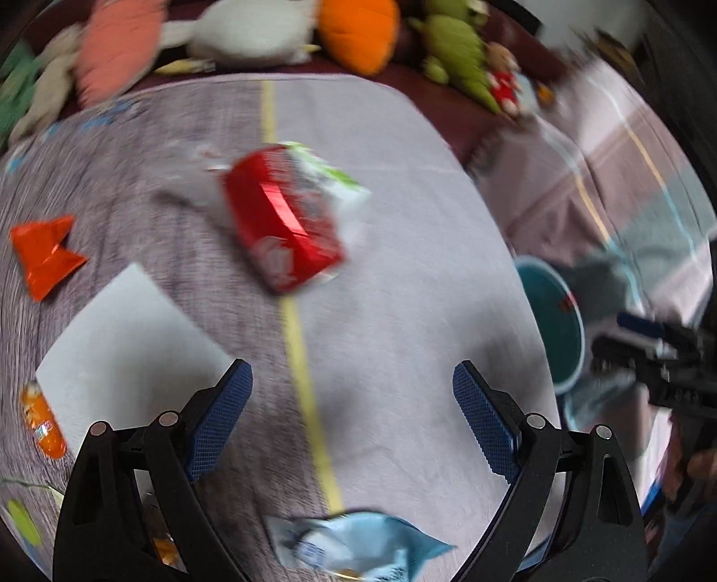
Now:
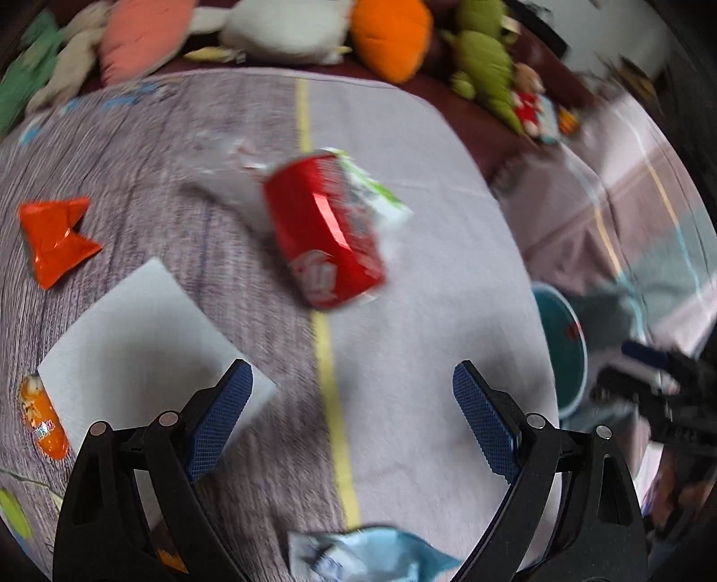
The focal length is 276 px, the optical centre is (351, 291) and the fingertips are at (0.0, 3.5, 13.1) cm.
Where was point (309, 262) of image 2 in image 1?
[265, 249]
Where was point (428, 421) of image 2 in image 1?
[408, 402]
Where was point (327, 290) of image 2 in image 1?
[285, 273]
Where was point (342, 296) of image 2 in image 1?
[300, 278]
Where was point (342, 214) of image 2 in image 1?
[292, 200]
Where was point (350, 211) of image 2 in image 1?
[301, 196]
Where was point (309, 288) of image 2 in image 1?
[268, 274]
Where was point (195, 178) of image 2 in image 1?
[167, 185]
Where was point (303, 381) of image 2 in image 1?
[275, 366]
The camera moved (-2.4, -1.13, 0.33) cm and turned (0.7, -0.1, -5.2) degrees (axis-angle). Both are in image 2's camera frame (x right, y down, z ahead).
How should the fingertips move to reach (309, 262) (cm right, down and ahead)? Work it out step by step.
In image 1: (265, 249)
Lens distortion: too large to triangulate
Depth by eye ≈ 15.7 cm
Right of the camera = (x − centre x) × depth ÷ focal length = (309 − 351) × 15.7 ÷ 276 = -2.4 cm
Down from the camera = (y − centre y) × depth ÷ focal length = (262 − 291) × 15.7 ÷ 276 = -1.6 cm
From the fingertips = (right, down, depth) − fingertips = (-2.4, -1.6, 15.7) − (0.0, 3.5, 13.1) = (-2.4, -5.1, 2.6) cm
Between the fingers? no
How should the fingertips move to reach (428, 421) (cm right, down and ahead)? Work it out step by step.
In image 1: (408, 402)
Lens distortion: too large to triangulate
Depth by eye ≈ 18.4 cm
Right of the camera ≈ 5.8 cm
Down from the camera ≈ 9.7 cm
From the fingertips = (right, down, depth) − fingertips = (5.8, 9.7, 18.4) − (0.0, 3.5, 13.1) = (5.8, 6.2, 5.3) cm
Between the fingers? no
